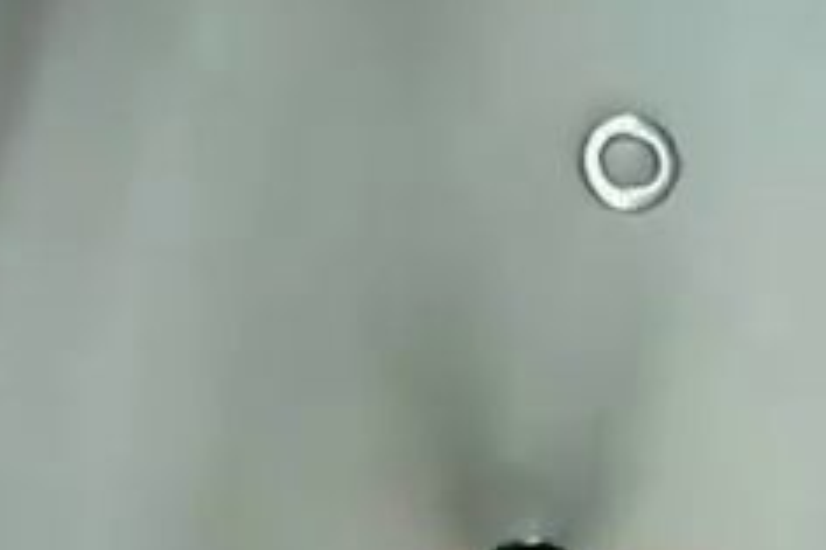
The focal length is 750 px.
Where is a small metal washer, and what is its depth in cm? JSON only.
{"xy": [628, 131], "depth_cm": 14.3}
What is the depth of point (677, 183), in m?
0.141
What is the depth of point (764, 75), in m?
0.146
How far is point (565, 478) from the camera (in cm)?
13.0
